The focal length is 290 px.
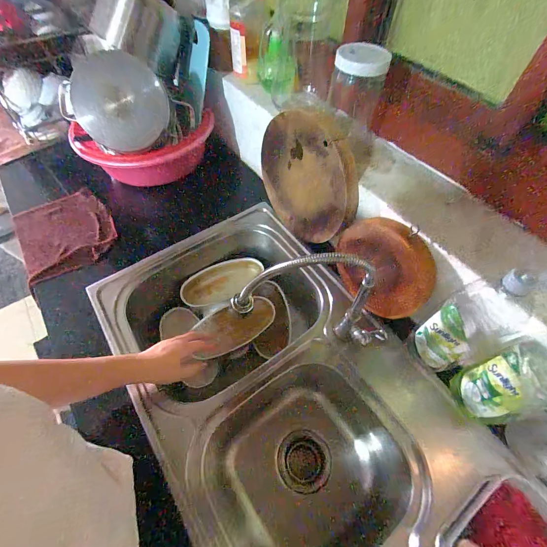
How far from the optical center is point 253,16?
59.8 centimetres

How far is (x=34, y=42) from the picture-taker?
80.4cm

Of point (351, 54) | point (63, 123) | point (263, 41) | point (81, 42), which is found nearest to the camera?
point (351, 54)

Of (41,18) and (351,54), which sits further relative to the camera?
(41,18)

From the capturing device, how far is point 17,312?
1.472 metres

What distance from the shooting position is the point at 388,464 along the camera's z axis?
546 mm

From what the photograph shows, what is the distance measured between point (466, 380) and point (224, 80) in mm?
858

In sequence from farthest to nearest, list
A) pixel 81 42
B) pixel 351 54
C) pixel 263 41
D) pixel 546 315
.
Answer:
pixel 81 42 > pixel 263 41 > pixel 351 54 > pixel 546 315

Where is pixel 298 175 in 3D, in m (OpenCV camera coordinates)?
(0.054, -0.209, 0.610)

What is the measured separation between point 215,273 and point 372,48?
23.16 inches

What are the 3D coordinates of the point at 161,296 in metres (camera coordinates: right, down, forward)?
(-0.283, 0.058, 0.726)

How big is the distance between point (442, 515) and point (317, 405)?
28.1 centimetres

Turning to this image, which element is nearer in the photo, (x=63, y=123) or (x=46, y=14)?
(x=46, y=14)

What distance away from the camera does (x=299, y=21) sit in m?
0.515

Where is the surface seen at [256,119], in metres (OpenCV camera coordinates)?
(-0.045, -0.405, 0.758)

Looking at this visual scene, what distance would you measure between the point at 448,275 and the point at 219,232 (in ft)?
1.649

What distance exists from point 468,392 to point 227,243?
1.917 ft

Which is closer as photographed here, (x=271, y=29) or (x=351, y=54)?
(x=351, y=54)

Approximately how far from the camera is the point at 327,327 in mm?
604

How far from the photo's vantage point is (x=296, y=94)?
65.6 cm

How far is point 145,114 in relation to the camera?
0.642 meters

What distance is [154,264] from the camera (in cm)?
69.4

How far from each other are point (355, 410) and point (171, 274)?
0.536m
